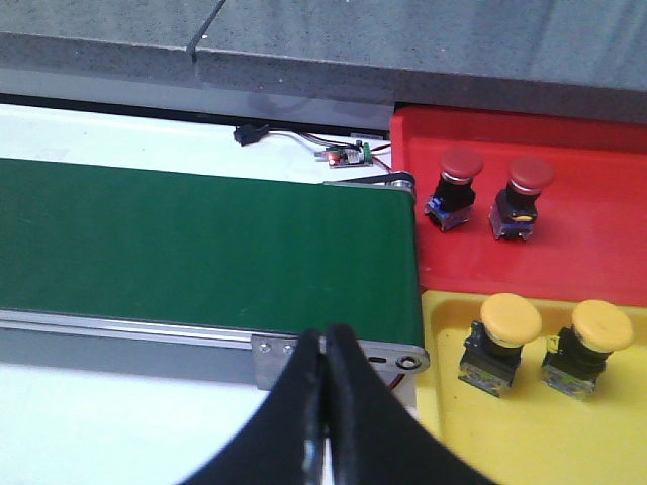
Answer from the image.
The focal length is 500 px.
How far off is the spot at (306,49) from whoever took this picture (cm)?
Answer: 53.3
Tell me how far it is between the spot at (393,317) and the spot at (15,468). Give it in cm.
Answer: 26.3
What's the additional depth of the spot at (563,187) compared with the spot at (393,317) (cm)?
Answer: 19.2
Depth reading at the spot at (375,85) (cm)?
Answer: 53.0
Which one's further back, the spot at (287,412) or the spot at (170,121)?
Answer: spot at (170,121)
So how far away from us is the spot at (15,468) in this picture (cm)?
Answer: 32.2
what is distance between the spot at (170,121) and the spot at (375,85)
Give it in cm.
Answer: 24.9
